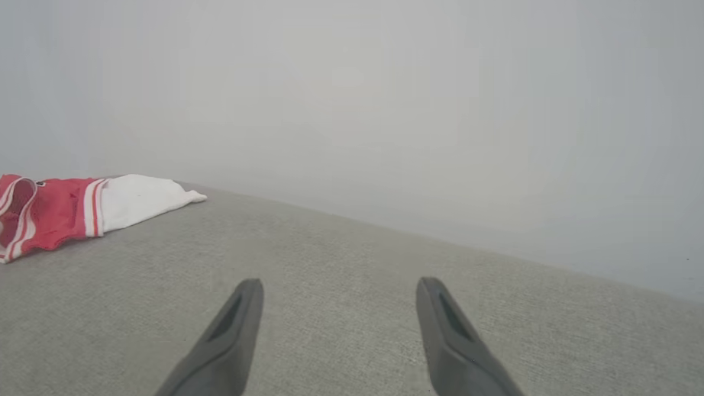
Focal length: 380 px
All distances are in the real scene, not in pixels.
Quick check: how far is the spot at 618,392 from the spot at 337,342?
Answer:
Approx. 168 millimetres.
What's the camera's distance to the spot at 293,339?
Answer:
Approx. 249 millimetres.
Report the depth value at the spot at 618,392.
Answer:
Approx. 216 millimetres.
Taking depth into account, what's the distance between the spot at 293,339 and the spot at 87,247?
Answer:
Approx. 259 millimetres.
